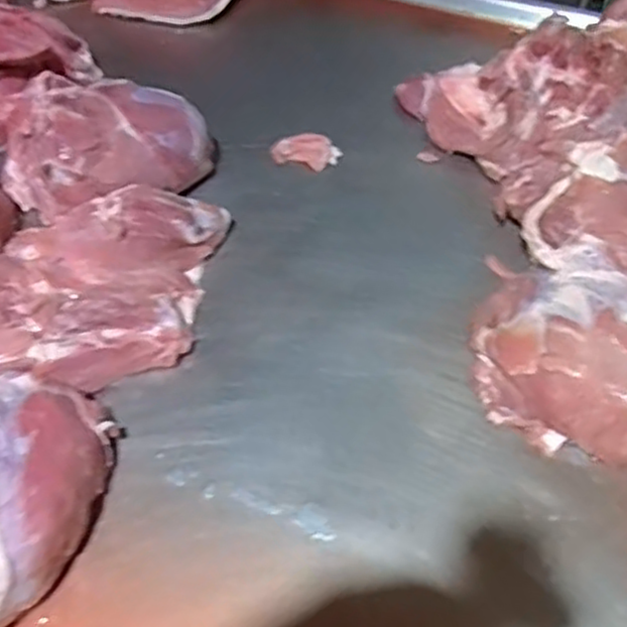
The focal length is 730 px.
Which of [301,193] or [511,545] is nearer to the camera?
[511,545]

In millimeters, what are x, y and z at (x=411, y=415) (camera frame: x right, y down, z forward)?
(96, 99, 718)

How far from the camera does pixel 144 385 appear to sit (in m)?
0.735

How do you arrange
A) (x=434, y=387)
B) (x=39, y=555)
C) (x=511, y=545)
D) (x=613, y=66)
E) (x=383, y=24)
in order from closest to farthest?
(x=39, y=555) → (x=511, y=545) → (x=434, y=387) → (x=613, y=66) → (x=383, y=24)

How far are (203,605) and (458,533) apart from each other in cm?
22.8

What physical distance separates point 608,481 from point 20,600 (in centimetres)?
50.9

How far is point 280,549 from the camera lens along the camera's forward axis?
0.650 metres

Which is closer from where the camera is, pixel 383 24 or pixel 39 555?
pixel 39 555

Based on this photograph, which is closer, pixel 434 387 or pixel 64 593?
pixel 64 593

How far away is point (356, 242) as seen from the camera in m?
0.848

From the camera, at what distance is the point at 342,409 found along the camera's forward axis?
72.4 cm

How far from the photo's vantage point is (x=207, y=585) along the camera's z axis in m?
0.633

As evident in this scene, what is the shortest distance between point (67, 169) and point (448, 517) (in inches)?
20.74

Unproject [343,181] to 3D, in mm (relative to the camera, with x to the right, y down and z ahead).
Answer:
(37, -165, 896)

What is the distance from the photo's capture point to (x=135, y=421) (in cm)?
71.1

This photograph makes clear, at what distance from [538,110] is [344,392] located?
388 millimetres

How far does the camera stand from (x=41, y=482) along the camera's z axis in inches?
23.31

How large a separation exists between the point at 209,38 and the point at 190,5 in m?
0.063

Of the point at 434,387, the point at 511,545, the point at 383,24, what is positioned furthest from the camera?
the point at 383,24

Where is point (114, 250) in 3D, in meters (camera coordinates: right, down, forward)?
(-0.207, -0.066, 0.751)

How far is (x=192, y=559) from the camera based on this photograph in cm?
64.5

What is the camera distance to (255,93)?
1.098m

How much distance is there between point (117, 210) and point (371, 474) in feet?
1.211
